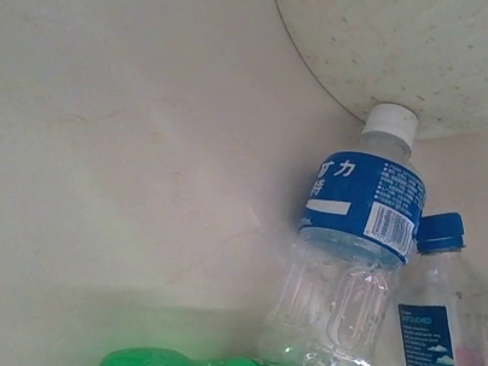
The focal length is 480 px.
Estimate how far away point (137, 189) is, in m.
0.241
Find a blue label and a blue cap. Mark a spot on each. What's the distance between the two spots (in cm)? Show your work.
Blue label: pixel (364, 196), depth ≈ 24.2 cm
Blue cap: pixel (440, 233), depth ≈ 29.4 cm
Difference across the image ≈ 5.6 cm
Depth difference = 29.4 − 24.2 = 5.2 cm
Straight-line distance = √(difference across the image² + depth difference²) = √(5.6² + 5.2²) = 7.6 cm
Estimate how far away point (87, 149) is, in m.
0.230
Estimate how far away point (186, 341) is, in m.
0.249
